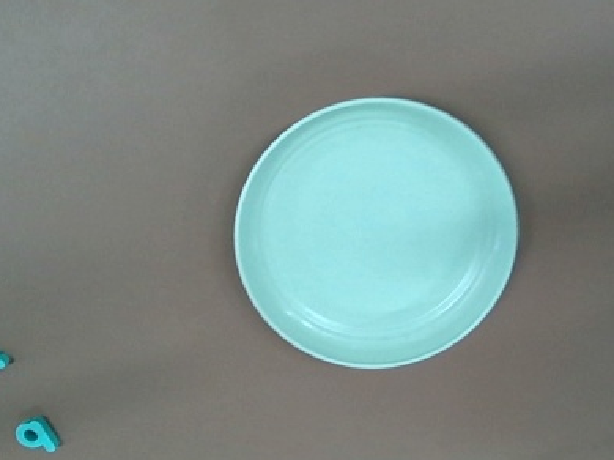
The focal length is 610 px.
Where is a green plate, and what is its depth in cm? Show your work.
Pixel: (377, 230)
Edge pixels: (233, 233), (518, 233)
Span in pixels = 518 - 233 = 285 px
Actual span ≈ 20.0 cm
Distance from the camera = focal length × actual span / span in pixels = 610 × 20.0 / 285 = 42.8 cm
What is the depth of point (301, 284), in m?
0.46
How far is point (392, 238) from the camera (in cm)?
44.8
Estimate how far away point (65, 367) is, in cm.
48.0
